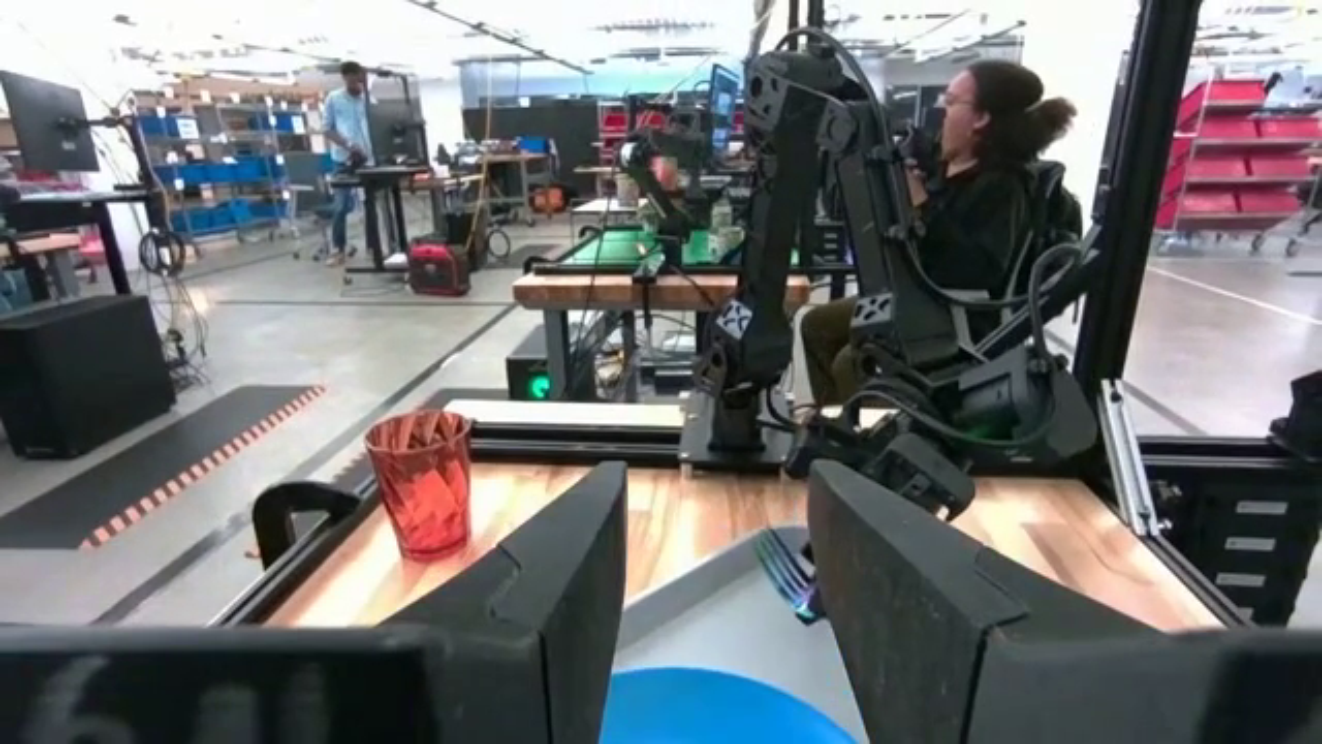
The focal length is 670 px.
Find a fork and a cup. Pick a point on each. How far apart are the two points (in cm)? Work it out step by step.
Fork: pixel (796, 585), depth ≈ 52.4 cm
Cup: pixel (420, 451), depth ≈ 57.0 cm
Offset across the image ≈ 32.7 cm
Depth offset = 57.0 - 52.4 = 4.6 cm
Straight-line distance = √(offset across the image² + depth offset²) = √(32.7² + 4.6²) = 33.0 cm
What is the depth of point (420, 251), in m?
5.23
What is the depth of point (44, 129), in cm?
321.0
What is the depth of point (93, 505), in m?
2.38
